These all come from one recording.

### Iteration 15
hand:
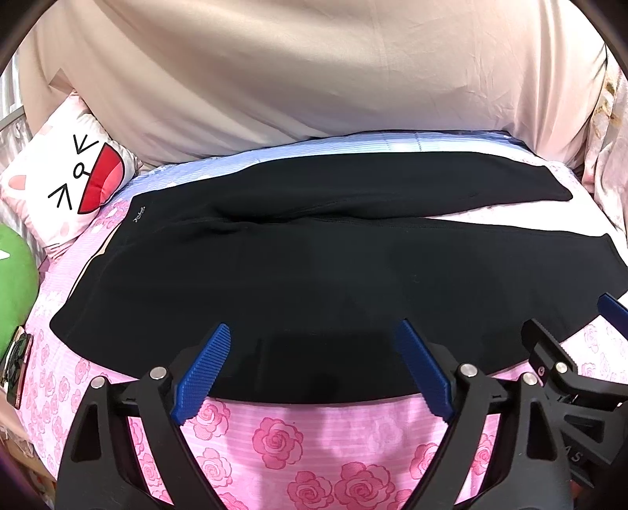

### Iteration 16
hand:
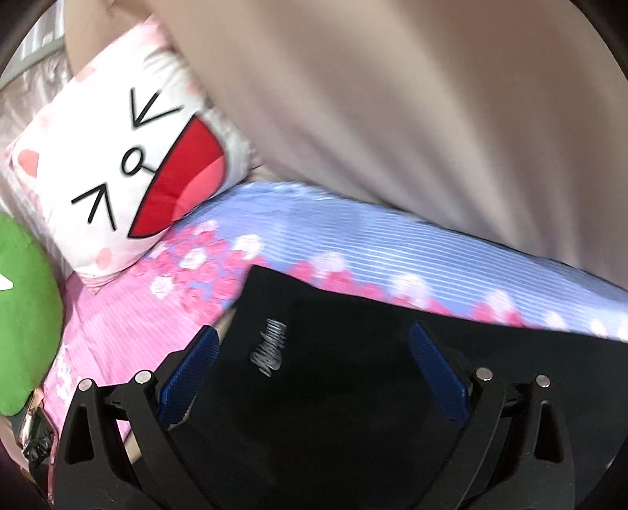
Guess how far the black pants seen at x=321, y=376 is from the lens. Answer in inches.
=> 6.8 inches
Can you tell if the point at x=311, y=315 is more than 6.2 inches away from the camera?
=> yes
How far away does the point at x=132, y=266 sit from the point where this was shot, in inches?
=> 11.8 inches
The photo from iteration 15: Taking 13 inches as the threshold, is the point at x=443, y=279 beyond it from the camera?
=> no
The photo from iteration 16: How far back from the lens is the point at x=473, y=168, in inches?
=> 7.0 inches
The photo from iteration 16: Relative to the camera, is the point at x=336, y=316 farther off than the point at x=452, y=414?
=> yes
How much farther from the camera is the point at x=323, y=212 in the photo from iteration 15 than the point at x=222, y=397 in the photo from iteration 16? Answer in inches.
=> 3.7 inches
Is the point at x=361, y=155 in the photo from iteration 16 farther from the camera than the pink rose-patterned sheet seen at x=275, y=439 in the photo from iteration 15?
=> yes
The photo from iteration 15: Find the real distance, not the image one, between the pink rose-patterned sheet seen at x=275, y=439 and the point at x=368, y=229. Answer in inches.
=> 8.4 inches
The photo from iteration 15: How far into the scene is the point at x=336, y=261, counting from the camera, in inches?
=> 8.7 inches
